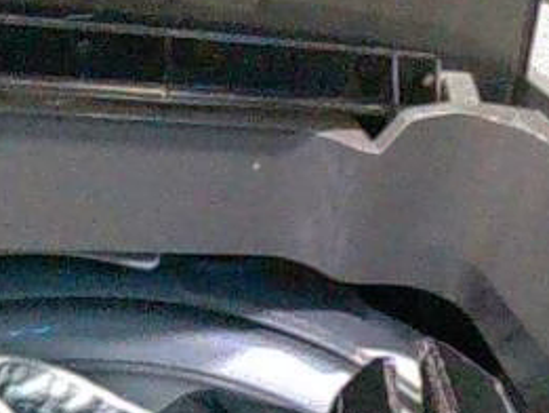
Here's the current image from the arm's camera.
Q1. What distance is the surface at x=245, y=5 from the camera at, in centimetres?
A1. 39.0 cm

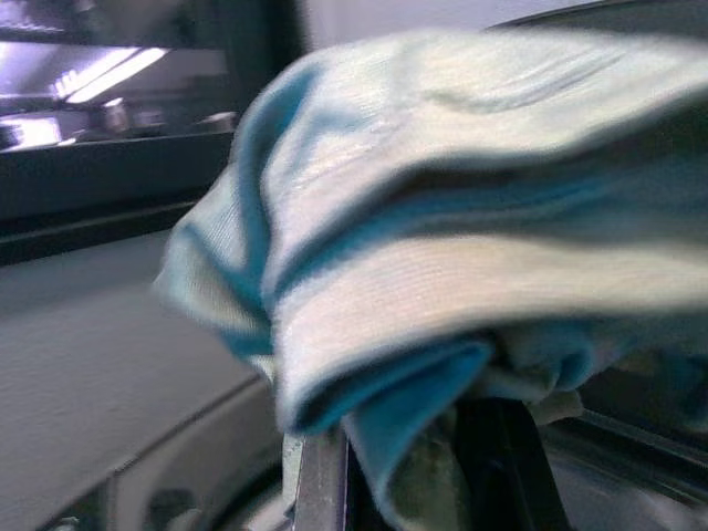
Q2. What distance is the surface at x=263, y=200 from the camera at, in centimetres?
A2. 7.5 cm

